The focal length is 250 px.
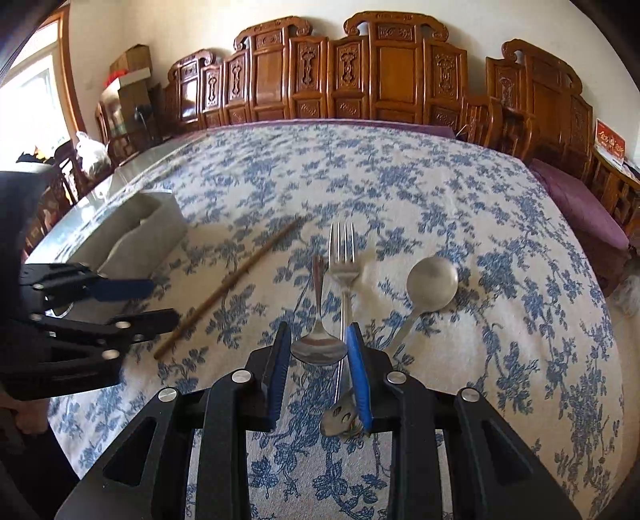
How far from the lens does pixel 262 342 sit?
0.173 m

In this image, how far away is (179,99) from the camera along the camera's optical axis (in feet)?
4.289

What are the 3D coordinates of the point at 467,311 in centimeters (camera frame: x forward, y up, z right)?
(17.1, -3.4, 12.0)

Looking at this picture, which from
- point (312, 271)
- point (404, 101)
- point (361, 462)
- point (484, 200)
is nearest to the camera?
point (361, 462)

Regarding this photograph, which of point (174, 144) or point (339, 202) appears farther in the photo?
point (174, 144)

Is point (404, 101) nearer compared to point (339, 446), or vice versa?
point (339, 446)

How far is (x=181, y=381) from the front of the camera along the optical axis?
0.151 meters

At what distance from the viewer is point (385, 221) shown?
0.260 meters

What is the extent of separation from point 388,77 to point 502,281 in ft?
3.854

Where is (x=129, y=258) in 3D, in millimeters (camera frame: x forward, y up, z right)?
(202, 12, -198)

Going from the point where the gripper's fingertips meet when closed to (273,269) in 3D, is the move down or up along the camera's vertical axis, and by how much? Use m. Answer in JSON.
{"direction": "up", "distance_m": 0.037}

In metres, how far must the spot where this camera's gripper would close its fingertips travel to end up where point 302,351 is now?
0.016

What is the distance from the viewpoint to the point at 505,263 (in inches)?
7.98

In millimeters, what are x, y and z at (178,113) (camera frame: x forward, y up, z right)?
(1380, 1198, -1076)

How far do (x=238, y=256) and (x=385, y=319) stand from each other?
0.504ft

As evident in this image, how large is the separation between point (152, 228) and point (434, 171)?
40.7 centimetres

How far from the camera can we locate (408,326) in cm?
17.0

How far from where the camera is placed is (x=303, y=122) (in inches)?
41.92

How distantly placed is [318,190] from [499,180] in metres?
0.327

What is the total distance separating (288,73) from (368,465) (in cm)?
151.2

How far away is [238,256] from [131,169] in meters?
0.764

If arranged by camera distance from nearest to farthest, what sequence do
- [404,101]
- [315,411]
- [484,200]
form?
1. [315,411]
2. [484,200]
3. [404,101]

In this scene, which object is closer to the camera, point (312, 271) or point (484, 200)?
point (312, 271)

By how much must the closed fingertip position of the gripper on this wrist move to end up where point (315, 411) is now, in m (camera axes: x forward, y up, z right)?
(0.006, -0.052, -0.003)

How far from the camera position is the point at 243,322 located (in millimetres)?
186

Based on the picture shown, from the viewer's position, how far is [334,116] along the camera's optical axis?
1097 mm

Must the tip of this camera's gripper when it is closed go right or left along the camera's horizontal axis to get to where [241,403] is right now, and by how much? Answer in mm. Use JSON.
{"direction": "left", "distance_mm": 26}
